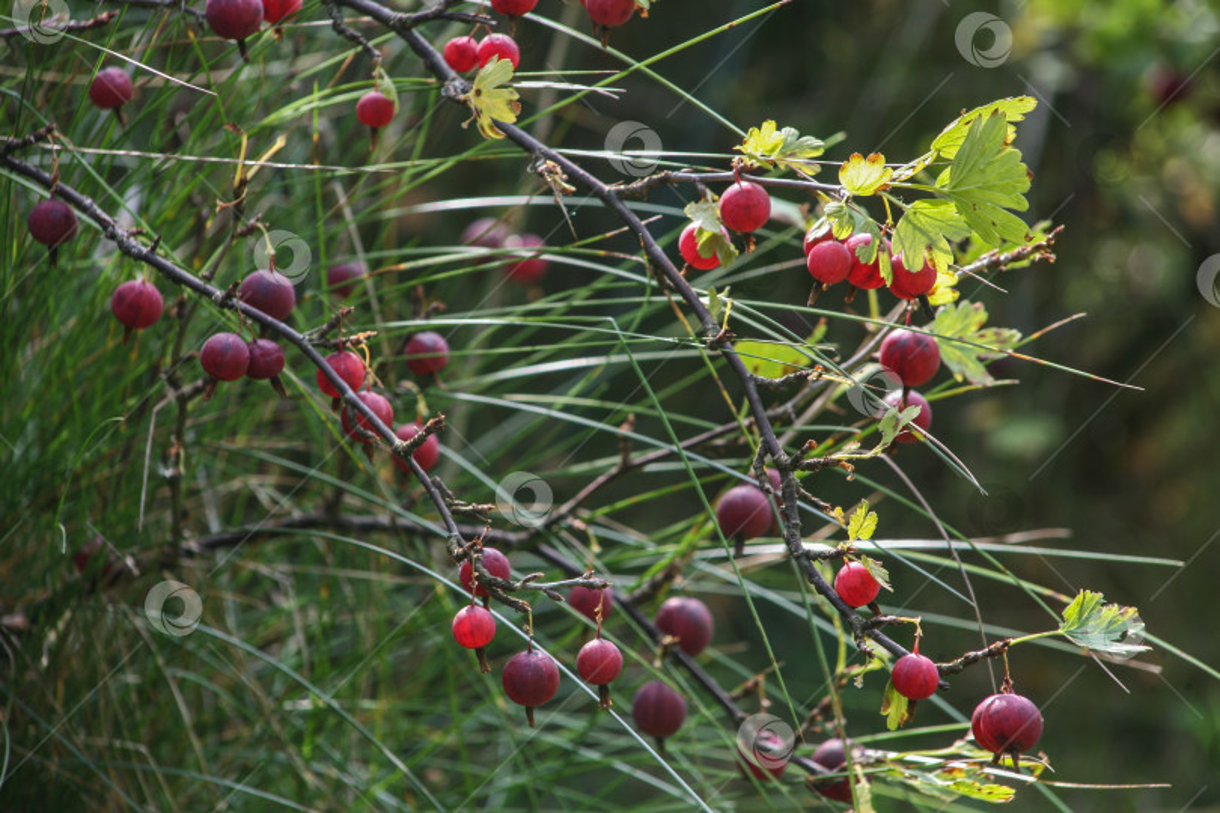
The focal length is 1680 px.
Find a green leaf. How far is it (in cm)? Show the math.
Position in the image: (988, 182)
Opposite edges: (979, 116), (999, 244)
Span in pixels = sqrt((999 - 979)^2 + (244 - 116)^2) = 130 px
Actual span ≈ 3.4 cm
Distance = focal length * actual span / span in pixels = 1680 * 3.4 / 130 = 43.9 cm
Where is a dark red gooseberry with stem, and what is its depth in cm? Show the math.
Position in the image: (530, 679)
Opposite edges: (530, 727), (535, 649)
Span in pixels = sqrt((535 - 530)^2 + (727 - 649)^2) = 78 px
Actual span ≈ 2.1 cm
Distance = focal length * actual span / span in pixels = 1680 * 2.1 / 78 = 45.2 cm
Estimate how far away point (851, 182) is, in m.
0.439
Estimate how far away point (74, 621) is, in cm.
58.0
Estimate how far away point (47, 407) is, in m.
0.593
